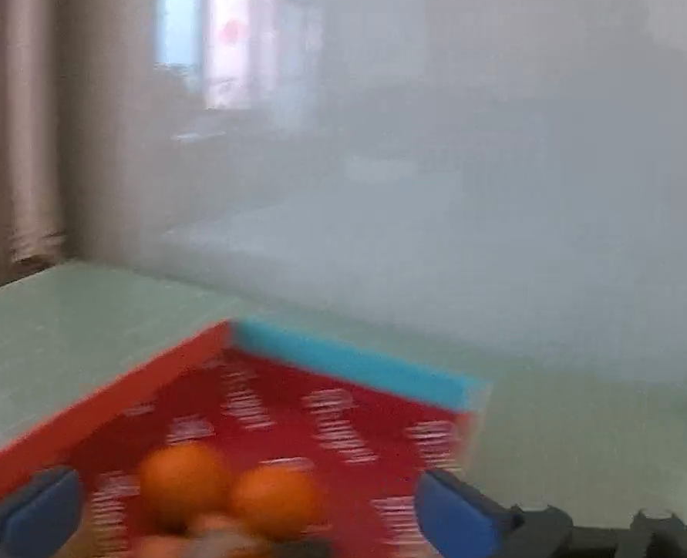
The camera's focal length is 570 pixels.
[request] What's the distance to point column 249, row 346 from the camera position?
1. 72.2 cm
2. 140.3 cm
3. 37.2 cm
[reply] 3. 37.2 cm
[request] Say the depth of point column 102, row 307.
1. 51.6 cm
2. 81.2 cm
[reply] 1. 51.6 cm
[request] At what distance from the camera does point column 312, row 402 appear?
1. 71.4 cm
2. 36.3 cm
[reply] 2. 36.3 cm
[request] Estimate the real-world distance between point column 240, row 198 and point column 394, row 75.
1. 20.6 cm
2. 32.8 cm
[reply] 1. 20.6 cm
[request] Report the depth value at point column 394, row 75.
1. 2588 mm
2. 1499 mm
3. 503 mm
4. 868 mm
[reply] 3. 503 mm
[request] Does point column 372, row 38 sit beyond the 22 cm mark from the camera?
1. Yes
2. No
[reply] 1. Yes
